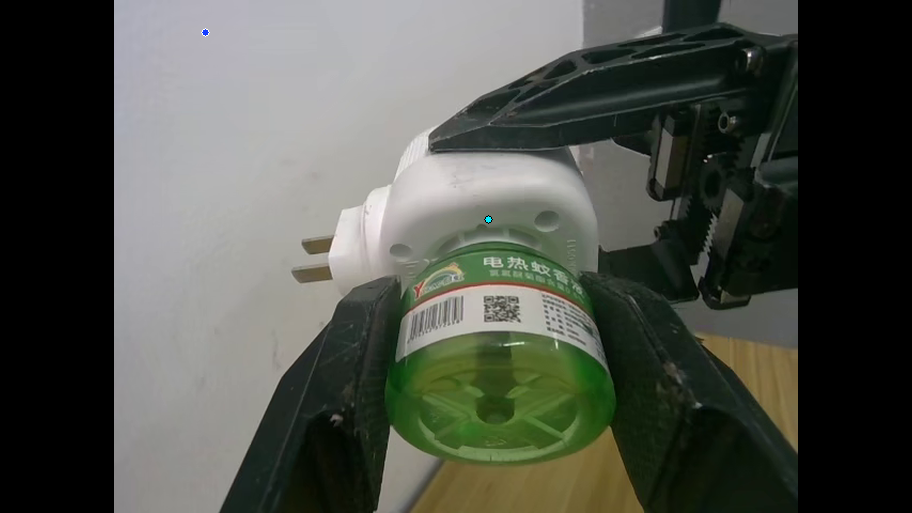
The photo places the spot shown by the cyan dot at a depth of 3.6 inches.
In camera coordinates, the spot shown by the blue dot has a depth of 9.1 inches.
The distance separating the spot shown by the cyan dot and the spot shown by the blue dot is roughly 9.2 inches.
